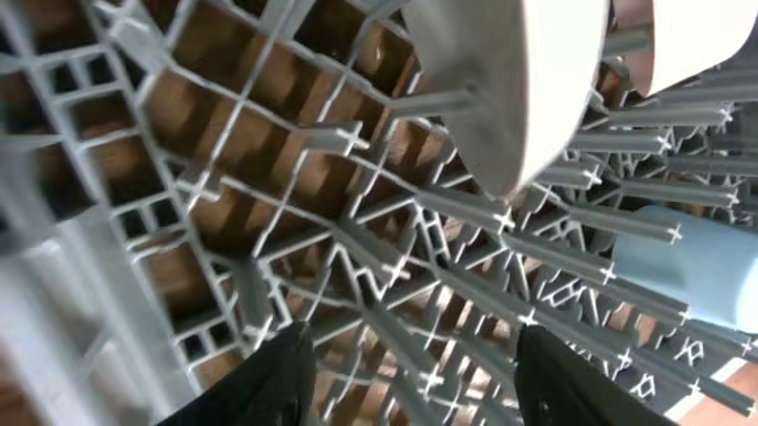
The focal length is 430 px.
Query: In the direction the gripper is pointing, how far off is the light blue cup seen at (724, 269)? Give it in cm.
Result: 14.1 centimetres.
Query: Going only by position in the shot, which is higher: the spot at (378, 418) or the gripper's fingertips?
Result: The gripper's fingertips.
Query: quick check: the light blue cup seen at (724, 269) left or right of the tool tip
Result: Right.
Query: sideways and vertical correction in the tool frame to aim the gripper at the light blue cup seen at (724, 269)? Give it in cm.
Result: Right by 18.6 centimetres; down by 7.9 centimetres.
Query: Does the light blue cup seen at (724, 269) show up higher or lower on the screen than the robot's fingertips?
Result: Higher.
